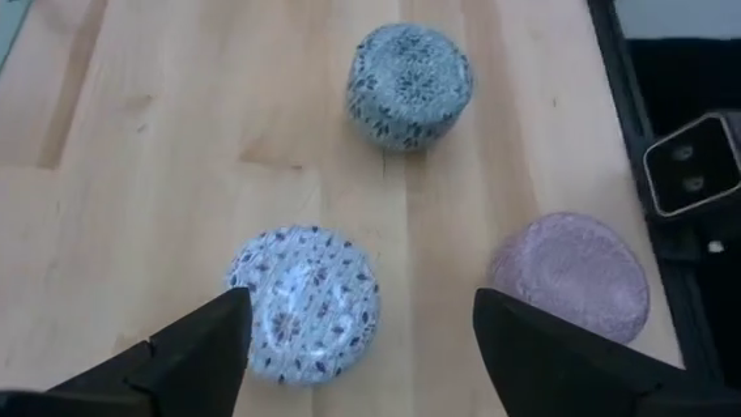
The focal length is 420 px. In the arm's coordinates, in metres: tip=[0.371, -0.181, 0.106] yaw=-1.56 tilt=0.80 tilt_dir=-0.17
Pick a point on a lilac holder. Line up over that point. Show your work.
Lilac holder: at (305, 303)
Where the gripper would land: (328, 342)
Gap right in the picture ≈ -0.009 m
Gap up in the picture ≈ 0.014 m
Picture right, in the arm's axes = (cos(yaw), sin(yaw)) = (cos(-1.56), sin(-1.56)) = (0.011, -1.000)
Picture up, in the arm's axes = (-sin(yaw), cos(yaw)) = (1.000, 0.011)
Move = gap right × picture right + gap up × picture up = -0.009 × (0.011, -1.000) + 0.014 × (1.000, 0.011) = (0.014, 0.009) m
Target = tip + move = (0.371, -0.181) + (0.014, 0.009) = (0.385, -0.172) m
Length of the move = √(0.014² + 0.009²) = 0.017 m
Lined up before the move (within 0.02 m)? 0.017 < 0.02, so yes
